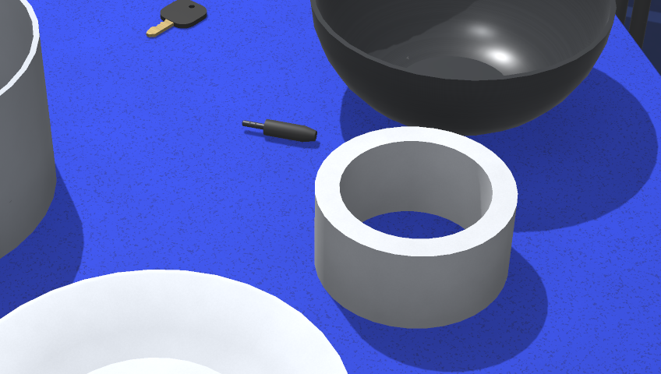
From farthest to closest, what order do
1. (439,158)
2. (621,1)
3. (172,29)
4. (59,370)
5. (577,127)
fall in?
1. (621,1)
2. (172,29)
3. (577,127)
4. (439,158)
5. (59,370)

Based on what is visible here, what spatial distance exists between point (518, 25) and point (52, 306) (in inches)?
13.87

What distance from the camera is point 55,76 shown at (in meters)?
0.82

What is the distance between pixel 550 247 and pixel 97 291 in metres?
0.24

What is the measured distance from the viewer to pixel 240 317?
25.32 inches

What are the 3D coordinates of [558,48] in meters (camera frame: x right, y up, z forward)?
(0.137, 0.083, 0.810)

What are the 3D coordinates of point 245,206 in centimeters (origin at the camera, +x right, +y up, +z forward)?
(-4.6, -1.0, 73.1)

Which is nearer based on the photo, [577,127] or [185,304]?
[185,304]

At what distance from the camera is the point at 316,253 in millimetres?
683

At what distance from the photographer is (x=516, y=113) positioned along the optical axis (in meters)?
0.73

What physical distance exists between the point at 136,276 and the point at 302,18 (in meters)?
0.28

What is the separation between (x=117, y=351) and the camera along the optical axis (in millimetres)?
639

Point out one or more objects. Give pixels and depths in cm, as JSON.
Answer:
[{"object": "bowl", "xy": [465, 53], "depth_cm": 83.8}]

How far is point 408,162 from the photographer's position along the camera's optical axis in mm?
708

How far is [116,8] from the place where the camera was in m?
0.88

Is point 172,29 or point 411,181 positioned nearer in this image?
point 411,181

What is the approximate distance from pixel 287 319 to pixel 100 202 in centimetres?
15.3

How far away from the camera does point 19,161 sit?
2.229 ft
